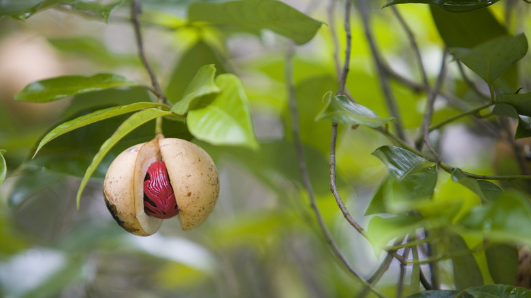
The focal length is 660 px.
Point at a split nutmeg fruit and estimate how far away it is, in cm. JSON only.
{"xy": [161, 185], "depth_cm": 41.3}
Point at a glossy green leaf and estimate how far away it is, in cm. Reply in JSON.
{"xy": [90, 143], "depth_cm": 48.0}
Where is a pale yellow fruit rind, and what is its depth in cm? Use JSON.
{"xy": [131, 188], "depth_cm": 40.3}
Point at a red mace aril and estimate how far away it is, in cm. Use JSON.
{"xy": [158, 192], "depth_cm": 41.2}
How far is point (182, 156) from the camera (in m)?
0.40
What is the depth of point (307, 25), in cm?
45.4
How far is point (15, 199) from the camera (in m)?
0.56
